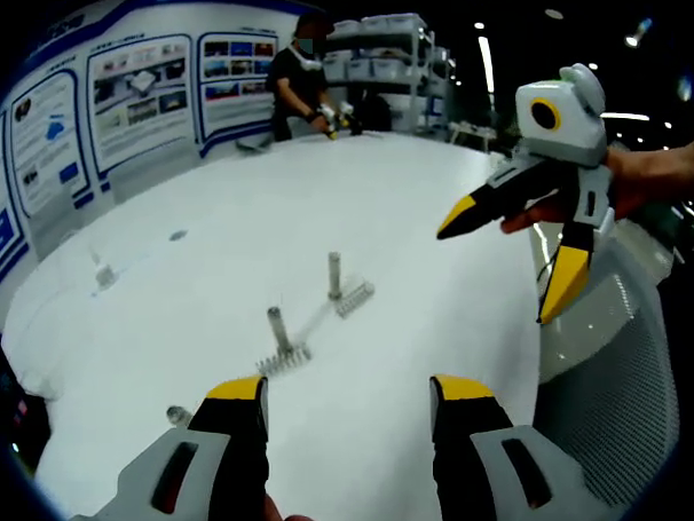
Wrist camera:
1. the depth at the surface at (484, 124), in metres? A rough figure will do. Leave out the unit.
4.19
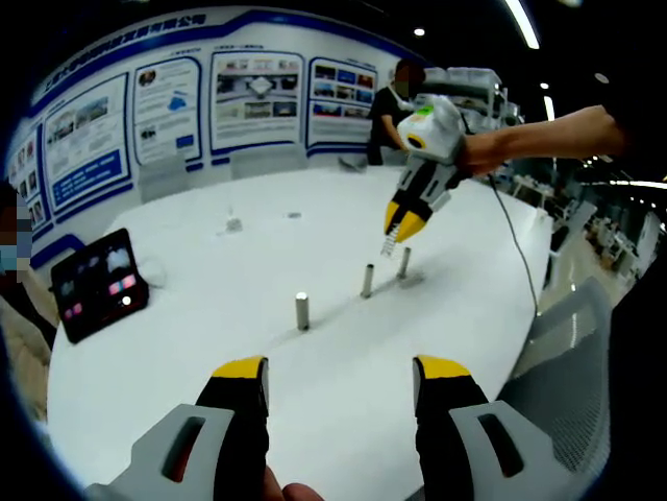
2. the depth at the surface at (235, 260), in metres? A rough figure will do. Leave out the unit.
0.40
